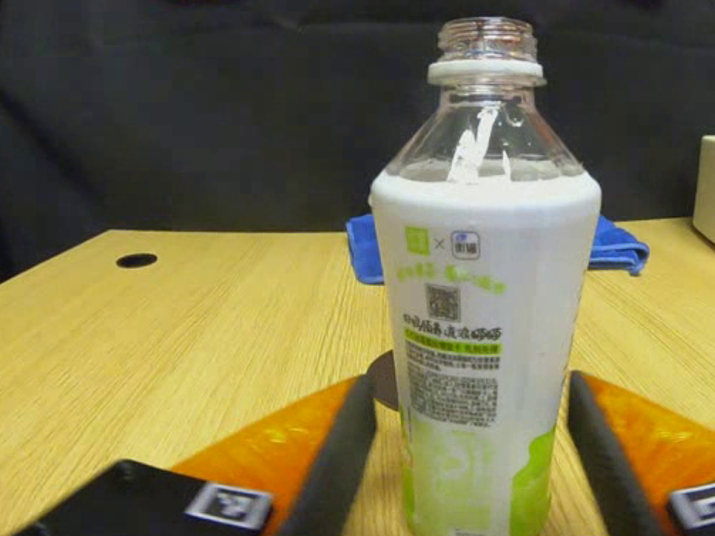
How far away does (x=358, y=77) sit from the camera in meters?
0.533

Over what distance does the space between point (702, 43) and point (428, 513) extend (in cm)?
66.1

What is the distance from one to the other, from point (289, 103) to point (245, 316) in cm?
31.3

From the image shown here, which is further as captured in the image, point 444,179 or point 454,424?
point 454,424

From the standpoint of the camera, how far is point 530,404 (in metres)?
0.114

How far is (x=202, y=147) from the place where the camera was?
1.907 ft

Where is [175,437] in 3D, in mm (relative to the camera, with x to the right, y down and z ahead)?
(-121, 125, 258)

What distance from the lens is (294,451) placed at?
0.110 meters

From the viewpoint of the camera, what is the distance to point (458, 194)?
3.66 inches

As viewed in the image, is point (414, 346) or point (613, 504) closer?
point (613, 504)

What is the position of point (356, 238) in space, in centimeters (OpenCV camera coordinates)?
(-0.2, -4.3, 58.5)

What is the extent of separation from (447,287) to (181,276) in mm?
482

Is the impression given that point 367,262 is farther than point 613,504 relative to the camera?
Yes

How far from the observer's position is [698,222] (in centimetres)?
49.4

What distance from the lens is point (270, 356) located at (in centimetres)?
36.5

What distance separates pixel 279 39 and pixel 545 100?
36.1cm

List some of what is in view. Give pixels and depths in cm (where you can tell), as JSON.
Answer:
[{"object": "uncapped water bottle", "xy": [482, 337]}, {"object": "wooden table", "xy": [128, 353], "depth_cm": 36.1}]

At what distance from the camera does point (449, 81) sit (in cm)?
10.5
